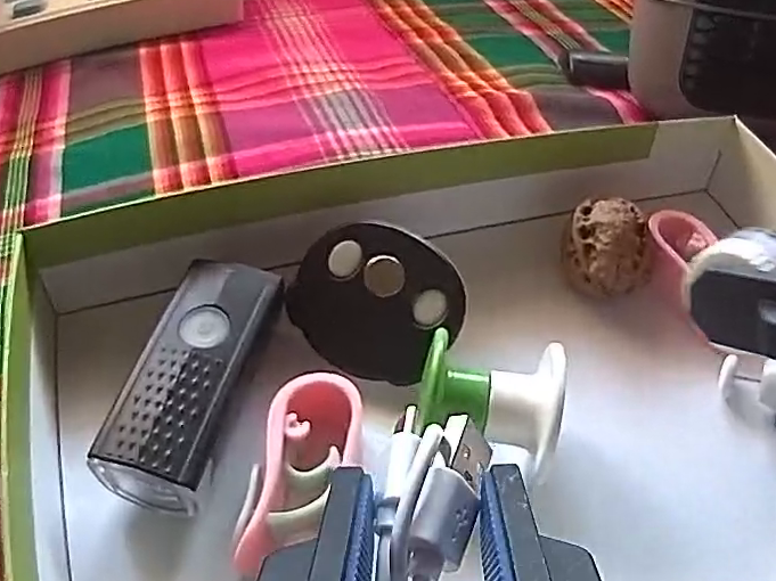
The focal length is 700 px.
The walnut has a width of 2.7 cm.
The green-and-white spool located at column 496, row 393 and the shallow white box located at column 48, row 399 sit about 11.4 cm from each other.
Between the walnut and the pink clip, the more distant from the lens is the walnut.
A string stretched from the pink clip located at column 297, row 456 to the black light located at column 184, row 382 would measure 3.1 cm.
